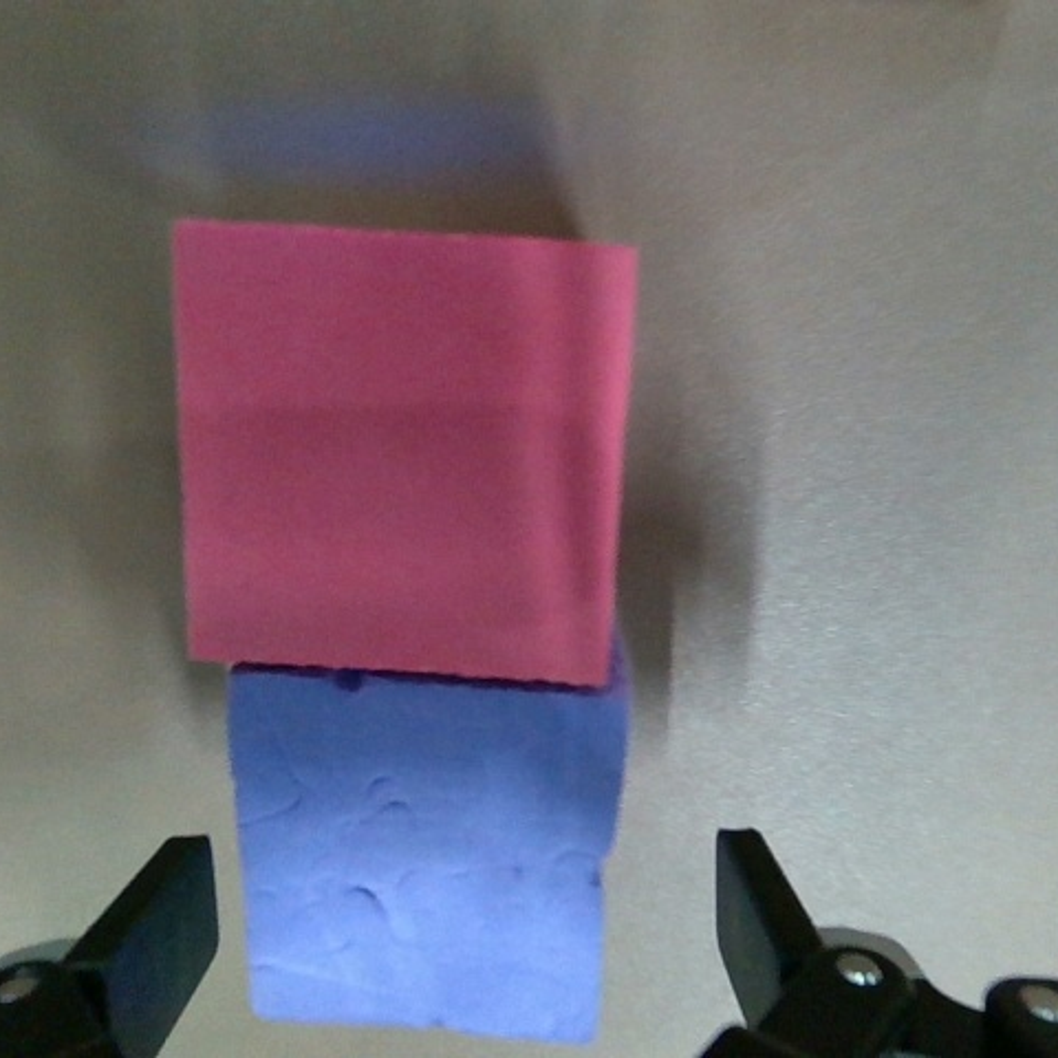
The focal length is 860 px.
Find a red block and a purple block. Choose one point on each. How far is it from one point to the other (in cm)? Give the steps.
Red block: at (402, 474), depth: about 11.2 cm
Purple block: at (428, 871), depth: about 12.9 cm
Offset in the image plane: about 5.9 cm
Depth offset = 12.9 - 11.2 = 1.7 cm
Total distance = sqrt(offset in the image plane^2 + depth offset^2) = sqrt(5.9^2 + 1.7^2) = 6.1 cm
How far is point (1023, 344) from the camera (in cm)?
16.2
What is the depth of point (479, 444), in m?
0.110
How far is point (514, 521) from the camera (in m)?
0.112
